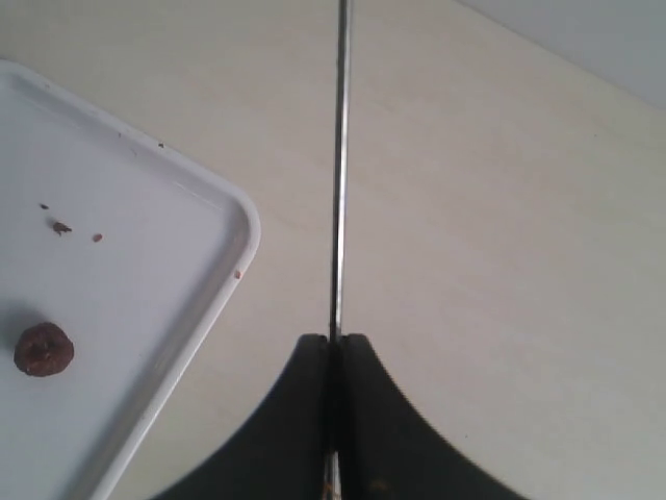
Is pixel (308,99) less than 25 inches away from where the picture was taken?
yes

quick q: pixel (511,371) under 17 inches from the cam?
yes

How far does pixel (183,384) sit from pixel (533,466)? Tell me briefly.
Pixel (533,466) and pixel (183,384) sit about 7.4 inches from each other.

